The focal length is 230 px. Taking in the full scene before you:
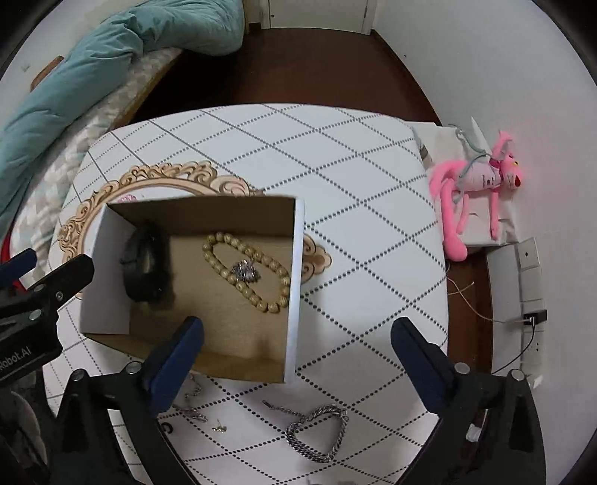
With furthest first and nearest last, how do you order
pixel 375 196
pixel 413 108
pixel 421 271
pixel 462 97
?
pixel 413 108
pixel 462 97
pixel 375 196
pixel 421 271

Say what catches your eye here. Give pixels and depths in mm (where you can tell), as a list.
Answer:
- bench (355, 187): 236 mm
- bead bracelet (246, 272)
- silver chain bracelet (317, 433)

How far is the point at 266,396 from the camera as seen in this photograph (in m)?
0.176

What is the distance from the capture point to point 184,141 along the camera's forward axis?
25.6 cm

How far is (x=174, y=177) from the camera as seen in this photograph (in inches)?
9.38

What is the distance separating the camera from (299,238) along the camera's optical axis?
0.468 feet

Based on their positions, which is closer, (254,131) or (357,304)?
(357,304)

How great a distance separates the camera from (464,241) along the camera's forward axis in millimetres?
479

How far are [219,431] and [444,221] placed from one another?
0.588 m

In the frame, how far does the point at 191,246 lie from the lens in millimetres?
212

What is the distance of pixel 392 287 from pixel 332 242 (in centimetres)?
7.2

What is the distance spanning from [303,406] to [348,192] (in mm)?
216

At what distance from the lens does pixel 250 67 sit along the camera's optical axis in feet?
3.253

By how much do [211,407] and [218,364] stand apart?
7.3 centimetres

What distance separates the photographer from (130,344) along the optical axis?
0.145m

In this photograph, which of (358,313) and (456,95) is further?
(456,95)

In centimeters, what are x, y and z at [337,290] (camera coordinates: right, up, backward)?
(3.7, -3.3, -20.5)

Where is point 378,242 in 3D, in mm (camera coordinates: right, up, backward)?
(81, 11, -218)
